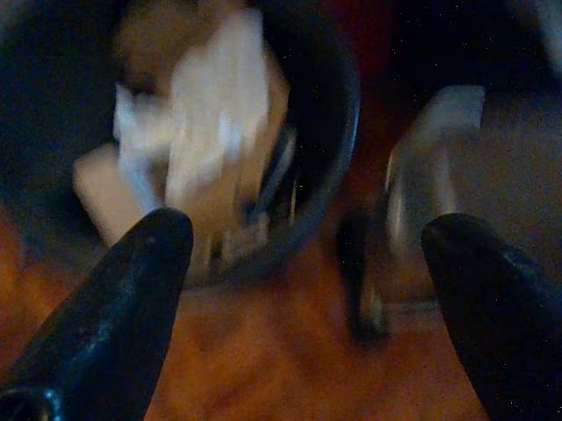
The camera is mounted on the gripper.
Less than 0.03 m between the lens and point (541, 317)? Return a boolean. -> False
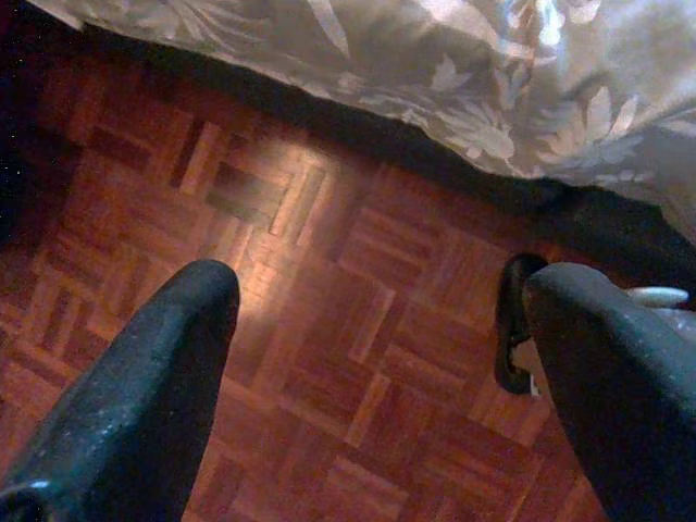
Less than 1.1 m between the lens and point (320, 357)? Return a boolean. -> True
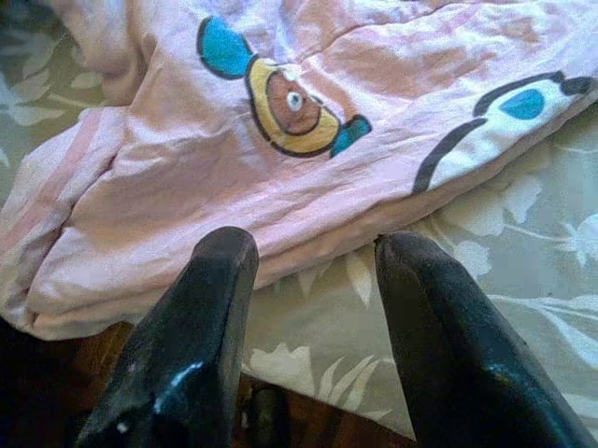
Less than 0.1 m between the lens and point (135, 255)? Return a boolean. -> False
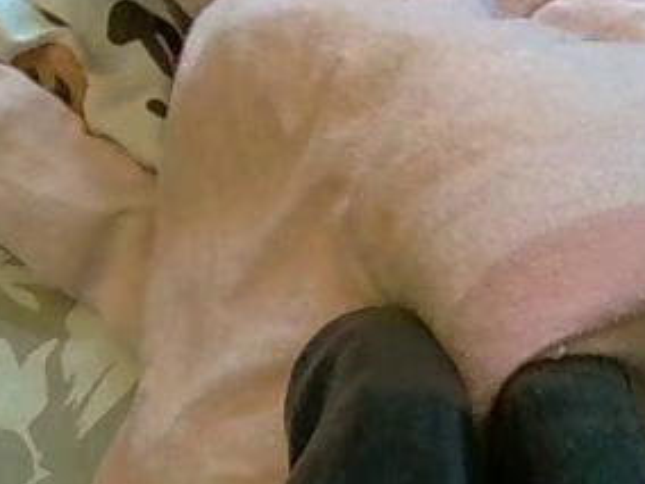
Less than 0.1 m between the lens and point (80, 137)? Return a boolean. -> False
